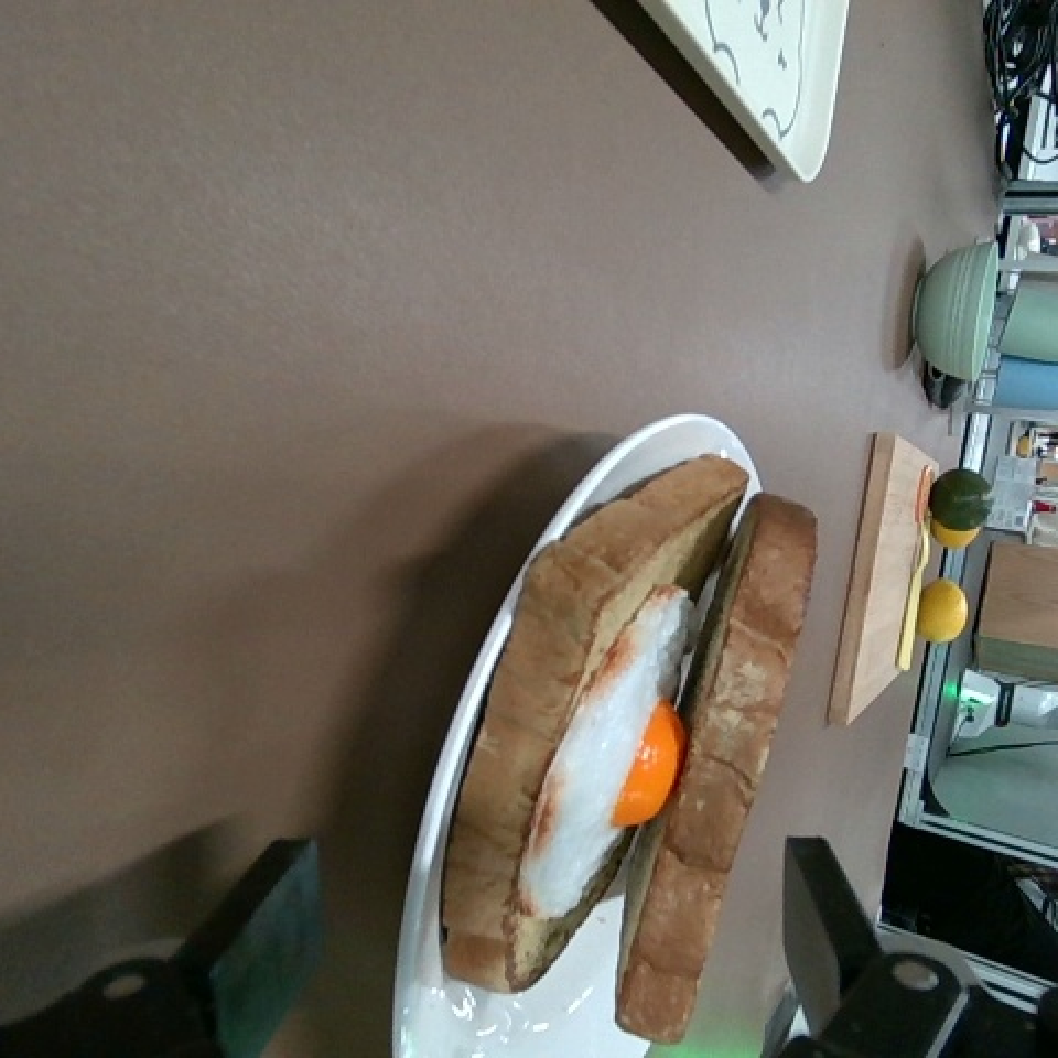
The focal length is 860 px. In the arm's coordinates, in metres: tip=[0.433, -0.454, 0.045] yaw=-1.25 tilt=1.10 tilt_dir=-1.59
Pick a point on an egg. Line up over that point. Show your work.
Egg: at (611, 776)
Going straight down, the gripper lands at: (351, 782)
Offset right in the picture ~ 0.034 m
Offset up in the picture ~ -0.005 m
Picture right, in the arm's axes = (cos(yaw), sin(yaw)) = (cos(-1.25), sin(-1.25)) = (0.315, -0.949)
Picture up, in the arm's axes = (-sin(yaw), cos(yaw)) = (0.949, 0.315)
Move = offset right * picture right + offset up * picture up = 0.034 * (0.315, -0.949) + (-0.005) * (0.949, 0.315) = (0.006, -0.034) m
Target = tip + move = (0.433, -0.454) + (0.006, -0.034) = (0.439, -0.488) m
Distance to move = sqrt(0.006**2 + (-0.034)**2) = 0.035 m
Lined up before moving (within 0.02 m)? 0.035 >= 0.02, so no
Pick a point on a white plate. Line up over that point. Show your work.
White plate: at (446, 1019)
Going straight down, the gripper lands at: (351, 782)
Offset right in the picture ~ -0.002 m
Offset up in the picture ~ -0.058 m
Picture right, in the arm's axes = (cos(yaw), sin(yaw)) = (cos(-1.25), sin(-1.25)) = (0.315, -0.949)
Picture up, in the arm's axes = (-sin(yaw), cos(yaw)) = (0.949, 0.315)
Move = offset right * picture right + offset up * picture up = -0.002 * (0.315, -0.949) + (-0.058) * (0.949, 0.315) = (-0.056, -0.016) m
Target = tip + move = (0.433, -0.454) + (-0.056, -0.016) = (0.377, -0.470) m
Distance to move = sqrt((-0.056)**2 + (-0.016)**2) = 0.058 m
Lined up before moving (within 0.02 m)? 0.058 >= 0.02, so no
